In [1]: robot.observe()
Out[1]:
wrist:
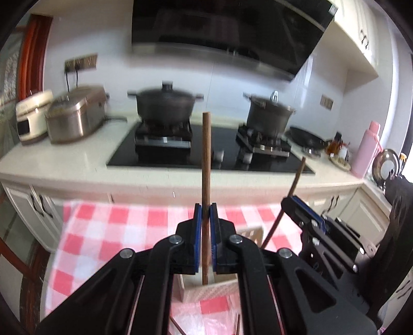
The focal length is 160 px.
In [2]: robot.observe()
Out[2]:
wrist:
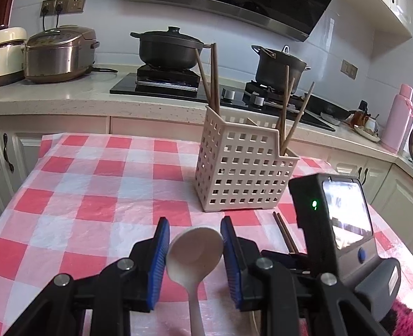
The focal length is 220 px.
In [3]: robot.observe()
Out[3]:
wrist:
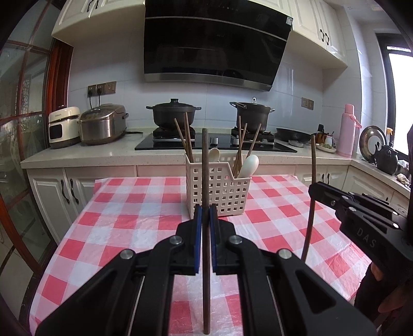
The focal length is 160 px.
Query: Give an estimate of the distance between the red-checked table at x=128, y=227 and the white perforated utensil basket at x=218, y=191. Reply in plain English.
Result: Straight-line distance, the red-checked table at x=128, y=227 to the white perforated utensil basket at x=218, y=191: 0.231 m.
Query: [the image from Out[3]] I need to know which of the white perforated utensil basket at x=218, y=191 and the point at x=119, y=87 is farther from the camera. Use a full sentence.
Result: Comparing how far the white perforated utensil basket at x=218, y=191 and the point at x=119, y=87 are from the camera, the farther is the point at x=119, y=87.
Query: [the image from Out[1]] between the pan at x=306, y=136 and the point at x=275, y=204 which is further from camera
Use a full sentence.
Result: Between the pan at x=306, y=136 and the point at x=275, y=204, the one lying at greater depth is the pan at x=306, y=136.
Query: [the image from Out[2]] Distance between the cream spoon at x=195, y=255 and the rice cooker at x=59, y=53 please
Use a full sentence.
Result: From the cream spoon at x=195, y=255 to the rice cooker at x=59, y=53 it is 0.758 m.
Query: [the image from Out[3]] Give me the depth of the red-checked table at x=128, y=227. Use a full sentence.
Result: The distance between the lens and the red-checked table at x=128, y=227 is 0.328 m.
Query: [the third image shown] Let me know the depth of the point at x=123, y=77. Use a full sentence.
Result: Relative to the camera, the point at x=123, y=77 sits at a depth of 0.907 m.
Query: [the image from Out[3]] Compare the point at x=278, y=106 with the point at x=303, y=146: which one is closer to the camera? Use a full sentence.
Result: Weighing the point at x=278, y=106 against the point at x=303, y=146 for camera distance, the nearer is the point at x=303, y=146.
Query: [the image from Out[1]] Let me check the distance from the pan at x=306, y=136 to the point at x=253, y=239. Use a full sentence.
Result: The pan at x=306, y=136 and the point at x=253, y=239 are 0.880 m apart.
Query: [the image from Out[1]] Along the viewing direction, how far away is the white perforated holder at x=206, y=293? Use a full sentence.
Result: The white perforated holder at x=206, y=293 lies at roughly 0.186 m from the camera.
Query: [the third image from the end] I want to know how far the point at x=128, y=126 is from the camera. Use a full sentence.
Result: From where the picture was taken, the point at x=128, y=126 is about 0.688 m away.
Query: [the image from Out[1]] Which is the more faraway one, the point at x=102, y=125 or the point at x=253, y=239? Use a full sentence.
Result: Of the point at x=102, y=125 and the point at x=253, y=239, the one with the larger depth is the point at x=102, y=125.
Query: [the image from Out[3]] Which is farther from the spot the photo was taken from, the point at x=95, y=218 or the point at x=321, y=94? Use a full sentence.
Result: Of the point at x=95, y=218 and the point at x=321, y=94, the one sitting further away is the point at x=321, y=94.
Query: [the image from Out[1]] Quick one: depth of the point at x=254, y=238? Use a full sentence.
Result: The distance from the camera to the point at x=254, y=238 is 0.247 m.
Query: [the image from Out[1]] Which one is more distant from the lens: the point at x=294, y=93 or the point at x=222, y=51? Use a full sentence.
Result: Of the point at x=294, y=93 and the point at x=222, y=51, the one sitting further away is the point at x=294, y=93.
